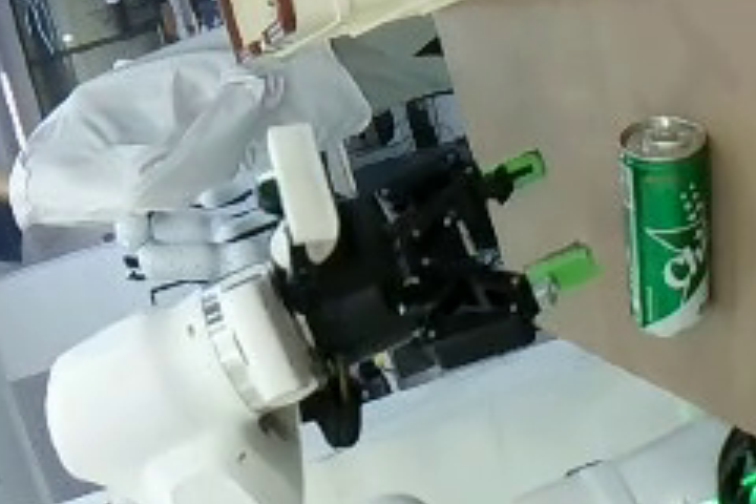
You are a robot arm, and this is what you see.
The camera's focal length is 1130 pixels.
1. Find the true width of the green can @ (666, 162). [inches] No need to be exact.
2 inches
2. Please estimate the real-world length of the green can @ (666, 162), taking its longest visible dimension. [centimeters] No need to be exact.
14 centimeters
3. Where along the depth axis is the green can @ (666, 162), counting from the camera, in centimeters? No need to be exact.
65 centimeters
